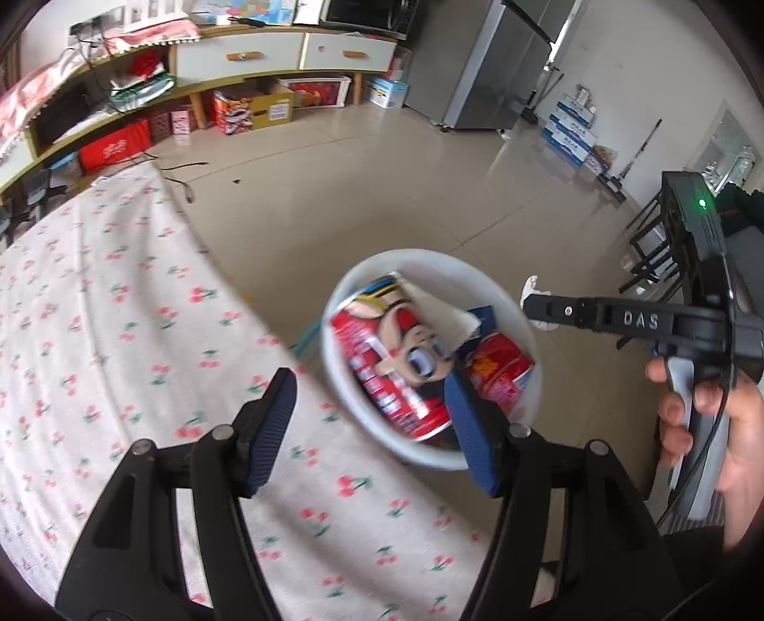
Q1. Does the cherry-print cloth at (x=125, y=339) come before or after the image centre in a left-to-right scan?
A1. Before.

Q2. Would pulling the cherry-print cloth at (x=125, y=339) to the left bring it closer to the centre of the photo?
A2. No.

